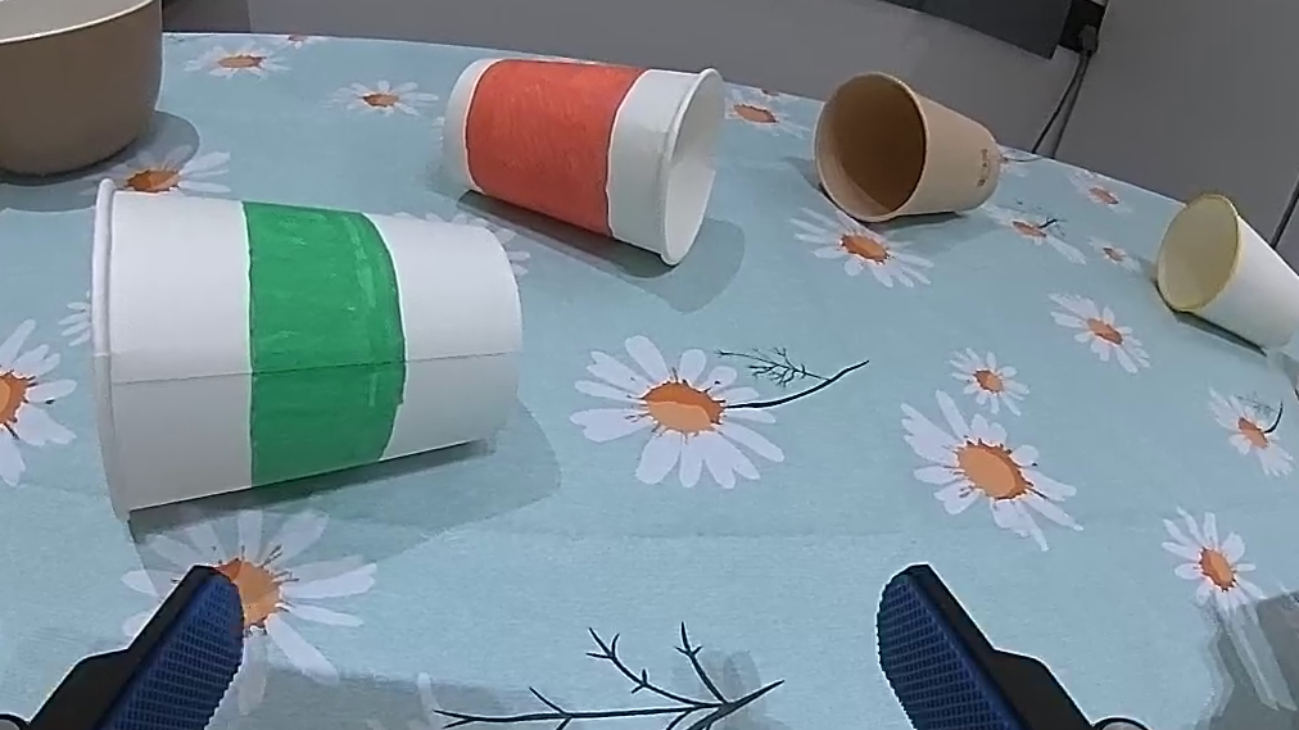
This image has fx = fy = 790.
Q: Sweeping your eyes across this photo in one direction, from which side, left or right, should you start so that the brown cup at x=890, y=150 is seen before the orange-banded cup at x=611, y=150?
A: right
Q: Sliding the brown cup at x=890, y=150 away from the orange-banded cup at x=611, y=150? Push it right or left, as the camera sees it?
A: right
Q: Measuring sideways from the beige mug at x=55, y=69, which edge of the frame, right or left, could a ruler reach only in the longest distance?
A: right
Q: Measured horizontally, which side edge of the photo is a shorter distance from the beige mug: right or left?
A: left
Q: Were the two exactly the same model, which would appear bigger in this gripper's view, the beige mug or the brown cup at x=890, y=150?
A: the beige mug
